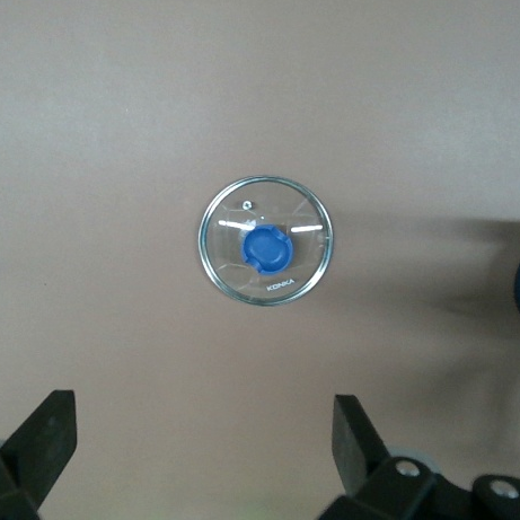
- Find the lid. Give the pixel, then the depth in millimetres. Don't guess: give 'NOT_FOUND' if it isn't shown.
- [265, 239], 524 mm
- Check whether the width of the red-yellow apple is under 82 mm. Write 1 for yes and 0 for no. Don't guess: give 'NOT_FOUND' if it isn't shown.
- NOT_FOUND
